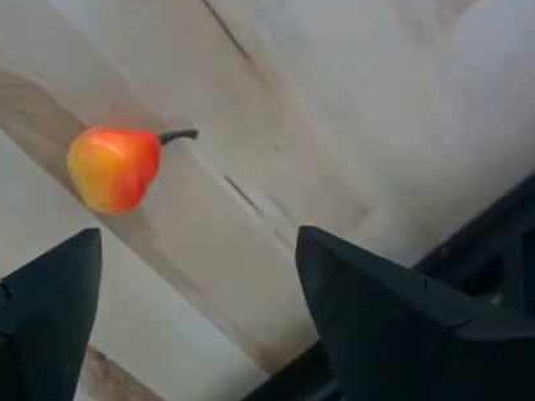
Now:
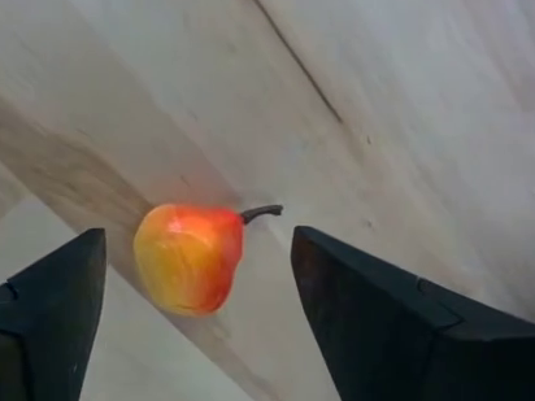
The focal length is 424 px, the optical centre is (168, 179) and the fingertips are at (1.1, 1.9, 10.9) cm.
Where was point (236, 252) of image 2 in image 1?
[154, 166]
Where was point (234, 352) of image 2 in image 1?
[163, 253]
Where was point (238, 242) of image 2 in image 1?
[155, 158]
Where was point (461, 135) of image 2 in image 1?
[359, 73]
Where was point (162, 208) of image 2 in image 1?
[93, 130]
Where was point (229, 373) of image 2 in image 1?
[161, 273]
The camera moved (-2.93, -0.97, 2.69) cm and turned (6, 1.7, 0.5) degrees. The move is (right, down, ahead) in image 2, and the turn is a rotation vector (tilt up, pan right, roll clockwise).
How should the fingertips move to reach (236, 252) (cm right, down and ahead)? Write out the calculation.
Match in image 1: (154, 166)
Lens distortion: small
Without the rotation = (154, 166) rotated by (-6, -1.7, -0.5) degrees = (141, 211)
Shift in x = 141 - 236 = -95 px
Pixels from centre = 141 - 168 = -27 px
Depth = (focal length * move right - pixels from centre * move ahead) / shift = (424 * (-2.93) - (-27) * 2.69) / (-95) = (-1242.32 - (-72.63)) / (-95) = -1169.69 / (-95) = 12.3 cm
Right of the camera = (x - centre x) * depth / focal length = (236 - 168) * 12.3 / 424 = 2.0 cm
Down from the camera = (y - centre y) * depth / focal length = (252 - 179) * 12.3 / 424 = 2.1 cm
Offset = (right, down, depth) - fingertips = (2.0, 2.1, 12.3) - (1.1, 1.9, 10.9) = (0.9, 0.2, 1.4) cm
If I closed now, would that point be between the fingertips? maybe
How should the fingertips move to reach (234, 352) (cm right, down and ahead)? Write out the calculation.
Match in image 1: (163, 253)
Lens distortion: small
Without the rotation = (163, 253) rotated by (-6, -1.7, -0.5) degrees = (151, 300)
Shift in x = 151 - 234 = -83 px
Pixels from centre = 151 - 168 = -17 px
Depth = (focal length * move right - pixels from centre * move ahead) / shift = (424 * (-2.93) - (-17) * 2.69) / (-83) = (-1242.32 - (-45.73)) / (-83) = -1196.59 / (-83) = 14.4 cm
Right of the camera = (x - centre x) * depth / focal length = (234 - 168) * 14.4 / 424 = 2.2 cm
Down from the camera = (y - centre y) * depth / focal length = (352 - 179) * 14.4 / 424 = 5.9 cm
Offset = (right, down, depth) - fingertips = (2.2, 5.9, 14.4) - (1.1, 1.9, 10.9) = (1.1, 4.0, 3.5) cm
If I closed now, would that point be between the fingertips? no
